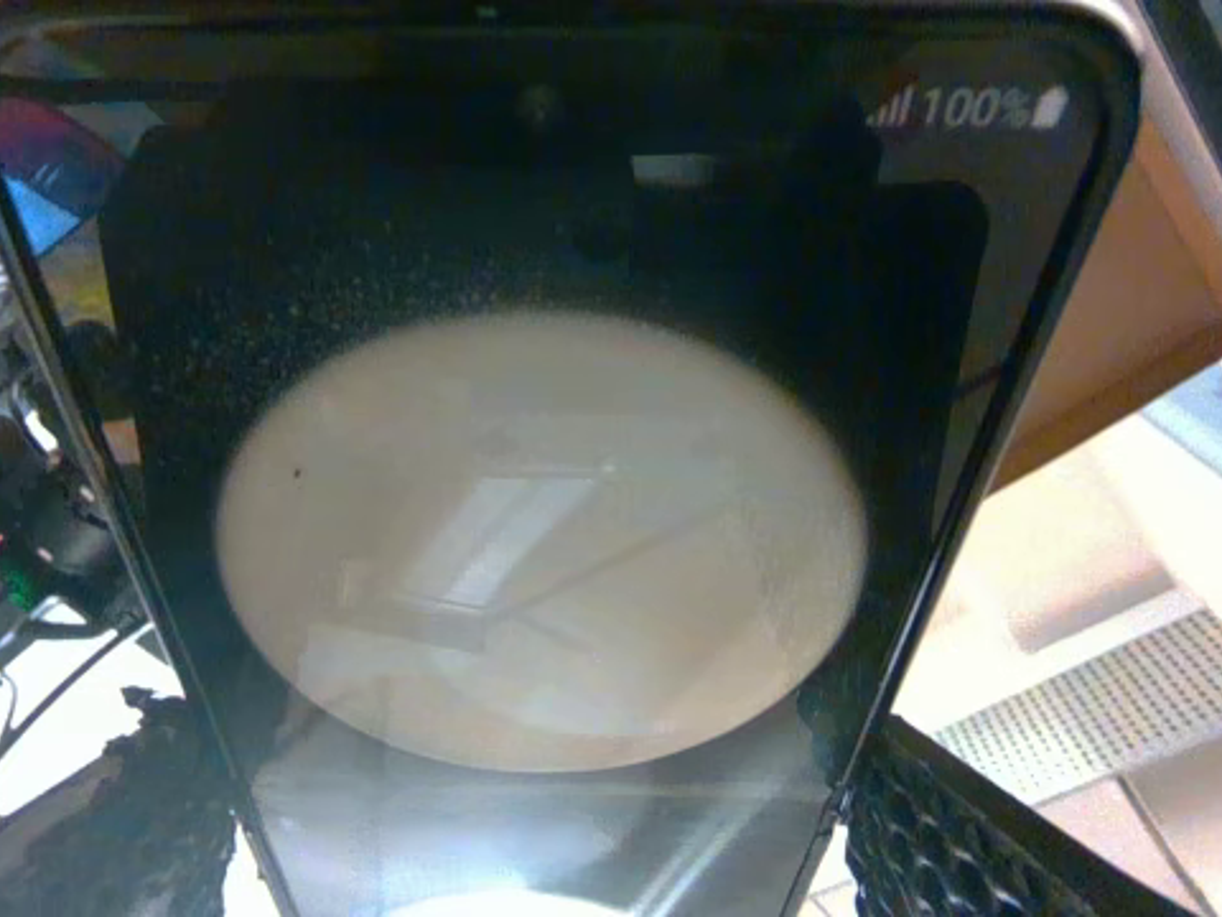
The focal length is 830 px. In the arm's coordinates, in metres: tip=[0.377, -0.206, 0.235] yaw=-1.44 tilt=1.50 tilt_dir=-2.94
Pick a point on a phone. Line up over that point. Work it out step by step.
Phone: pixel (571, 284)
Going straight down, the gripper lands at: (545, 751)
Gap right in the image ~ 0.038 m
Gap up in the image ~ 0.013 m
Image right, in the arm's axes = (cos(yaw), sin(yaw)) = (cos(-1.44), sin(-1.44)) = (0.130, -0.991)
Image up, in the arm's axes = (-sin(yaw), cos(yaw)) = (0.991, 0.130)
Move = gap right * image right + gap up * image up = 0.038 * (0.130, -0.991) + 0.013 * (0.991, 0.130) = (0.018, -0.036) m
Target = tip + move = (0.377, -0.206) + (0.018, -0.036) = (0.395, -0.242) m
Distance to move = sqrt(0.018**2 + (-0.036)**2) = 0.040 m
Lined up already (within 0.02 m)? 0.040 >= 0.02, so no
